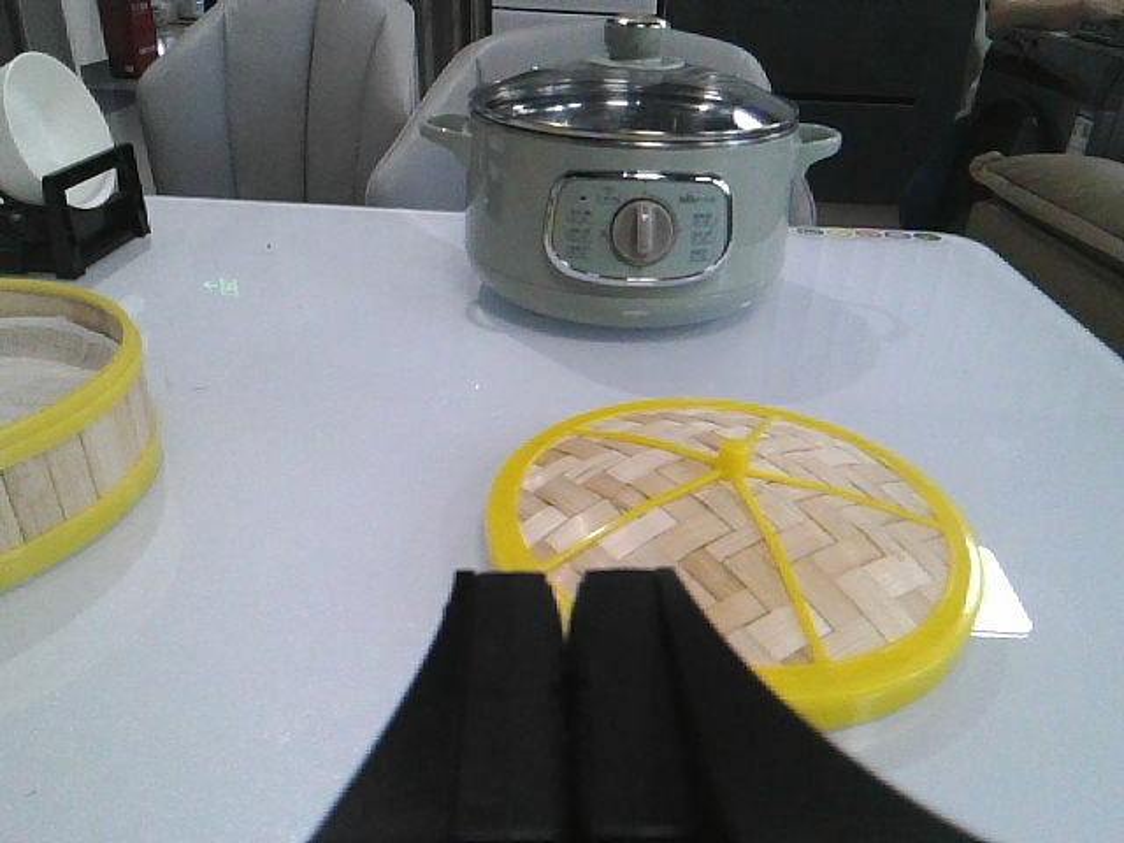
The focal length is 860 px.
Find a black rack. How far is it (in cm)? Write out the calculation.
Position in the image: (57, 237)
Edges: (51, 173), (89, 263)
Size in the image = sqrt((89 - 51)^2 + (263 - 173)^2) = 98 px
Actual size ≈ 7.7 cm
Depth = focal length * actual size / size in the image = 860 * 7.7 / 98 = 67.6 cm
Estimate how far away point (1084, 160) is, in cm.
142.4
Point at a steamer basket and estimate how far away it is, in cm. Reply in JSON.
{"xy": [79, 434], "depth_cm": 37.7}
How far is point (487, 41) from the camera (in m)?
1.009
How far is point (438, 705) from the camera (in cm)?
8.7
